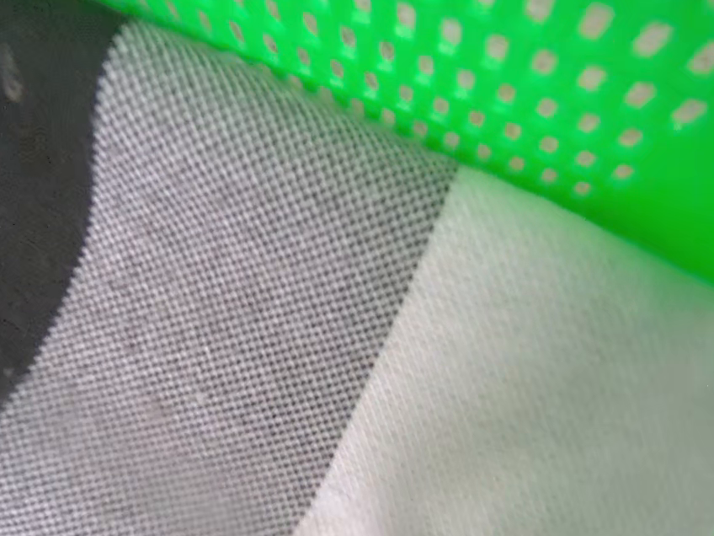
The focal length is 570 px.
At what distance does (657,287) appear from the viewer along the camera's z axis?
0.375 ft

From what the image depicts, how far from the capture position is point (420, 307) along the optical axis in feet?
0.39

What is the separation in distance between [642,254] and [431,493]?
6.3 cm

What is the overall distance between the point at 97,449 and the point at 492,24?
11.3 cm

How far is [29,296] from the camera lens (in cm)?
12.5

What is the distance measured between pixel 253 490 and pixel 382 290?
0.169 ft

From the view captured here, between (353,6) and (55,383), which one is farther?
(55,383)

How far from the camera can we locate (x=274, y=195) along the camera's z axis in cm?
12.0

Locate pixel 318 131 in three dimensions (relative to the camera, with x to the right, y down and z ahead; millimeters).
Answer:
(-8, -25, 120)

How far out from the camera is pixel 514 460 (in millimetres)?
117

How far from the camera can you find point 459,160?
4.75 inches

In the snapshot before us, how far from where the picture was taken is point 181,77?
12.1 cm

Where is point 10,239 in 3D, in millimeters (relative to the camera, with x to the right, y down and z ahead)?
(-76, -5, 126)

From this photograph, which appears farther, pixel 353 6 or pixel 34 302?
pixel 34 302

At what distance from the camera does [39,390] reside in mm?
125

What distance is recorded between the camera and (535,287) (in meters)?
0.12

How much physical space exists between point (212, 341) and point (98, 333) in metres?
0.03

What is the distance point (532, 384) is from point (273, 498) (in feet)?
0.20

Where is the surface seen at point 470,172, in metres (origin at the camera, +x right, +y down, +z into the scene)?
(0.023, -0.017, 0.120)

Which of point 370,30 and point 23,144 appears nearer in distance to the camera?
point 370,30
